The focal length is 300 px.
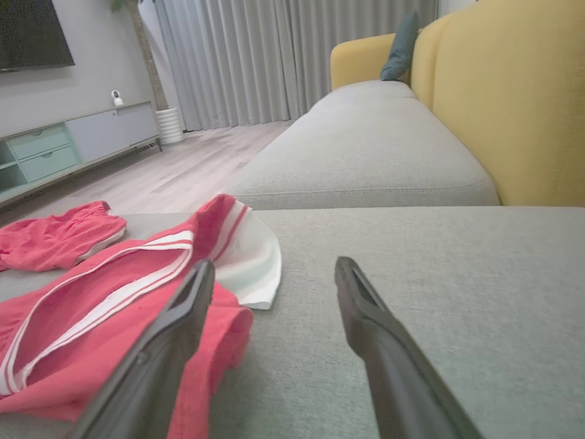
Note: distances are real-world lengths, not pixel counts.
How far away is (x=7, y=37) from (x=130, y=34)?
1.441 m

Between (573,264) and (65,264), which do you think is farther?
(65,264)

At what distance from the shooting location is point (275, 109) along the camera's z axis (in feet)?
12.517

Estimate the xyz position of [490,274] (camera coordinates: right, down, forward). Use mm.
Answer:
(157, 43, 244)

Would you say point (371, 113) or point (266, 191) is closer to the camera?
point (266, 191)

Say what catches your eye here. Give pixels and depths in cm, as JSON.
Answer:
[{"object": "garment", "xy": [62, 329], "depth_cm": 21.0}]

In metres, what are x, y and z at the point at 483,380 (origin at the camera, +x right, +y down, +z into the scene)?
(0.107, 0.090, 0.166)

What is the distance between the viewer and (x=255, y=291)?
0.248m

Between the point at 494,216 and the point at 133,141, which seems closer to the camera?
the point at 494,216

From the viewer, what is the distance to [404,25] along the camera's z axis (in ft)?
6.871

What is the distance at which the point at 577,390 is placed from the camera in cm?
15.5

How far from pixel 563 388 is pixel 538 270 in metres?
0.111

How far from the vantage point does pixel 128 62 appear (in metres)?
3.157

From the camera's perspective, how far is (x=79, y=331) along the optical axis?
203 mm

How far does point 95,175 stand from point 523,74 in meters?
2.946

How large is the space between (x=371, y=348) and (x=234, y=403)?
0.135 meters

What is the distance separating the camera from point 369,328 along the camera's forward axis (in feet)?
0.253

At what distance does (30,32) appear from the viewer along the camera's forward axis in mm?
2111
